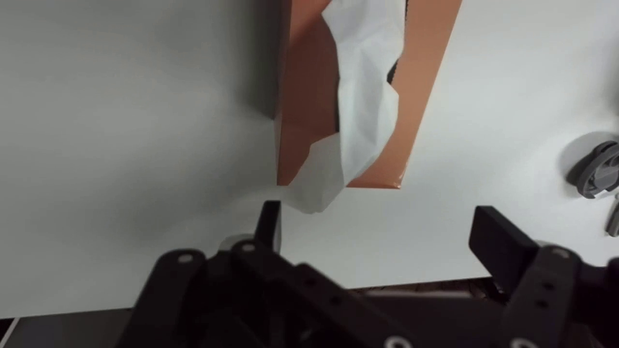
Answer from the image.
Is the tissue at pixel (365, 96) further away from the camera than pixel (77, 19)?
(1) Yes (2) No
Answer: 2
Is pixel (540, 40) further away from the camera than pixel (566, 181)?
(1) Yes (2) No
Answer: 2
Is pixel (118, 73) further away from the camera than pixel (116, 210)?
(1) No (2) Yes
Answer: 1
